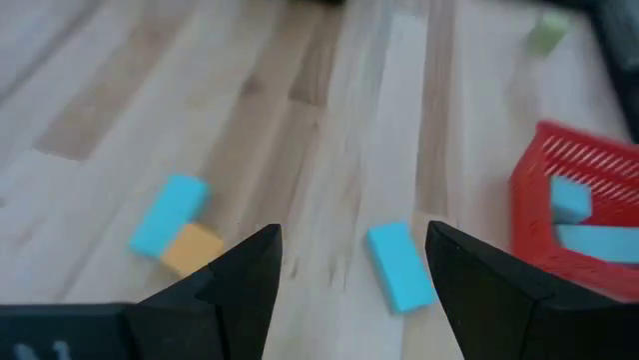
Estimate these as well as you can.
Operator: If this photo were printed as a transparency, would the light-blue cube at (571, 201) appear on the left or right when viewed face-down?
Robot: left
Operator: With x increasing to the right across the image, is the x-coordinate of the light-blue cube at (571, 201) less than that of the light-blue block at (406, 285)?
Robot: no
Operator: To help someone find the orange block at (196, 249), should I tell them to look left of the light-blue block at (406, 285) in the image?
Robot: yes
